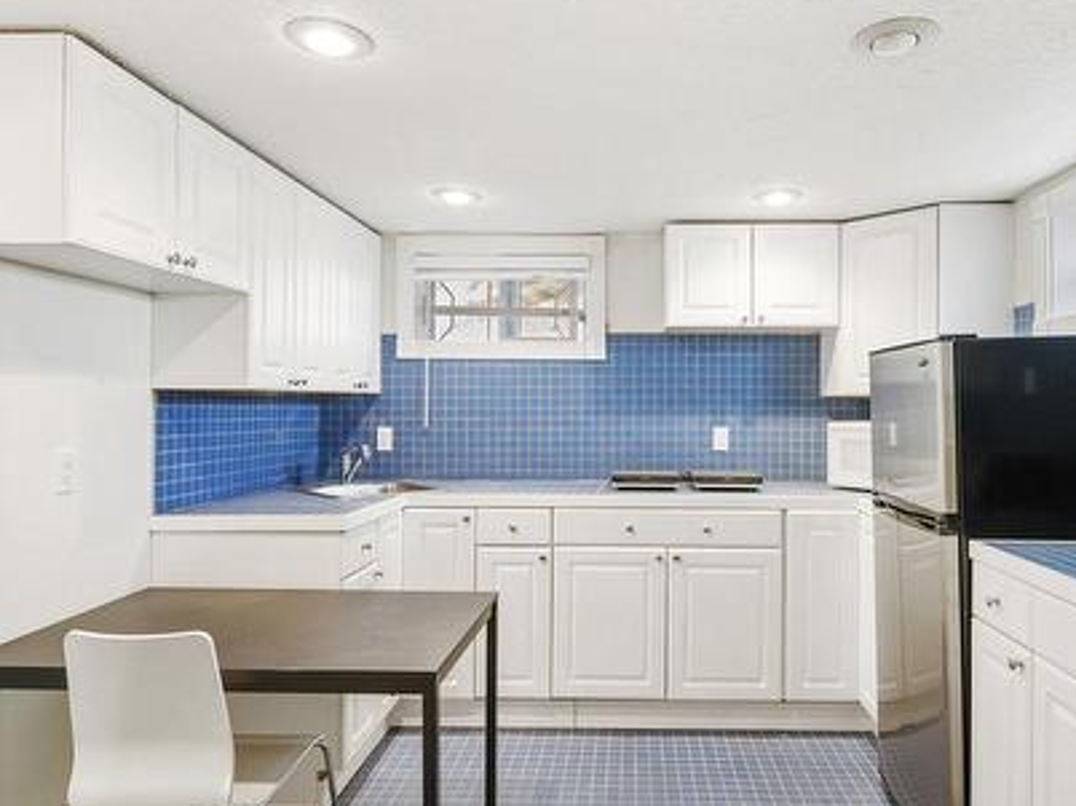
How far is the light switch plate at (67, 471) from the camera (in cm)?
223.0
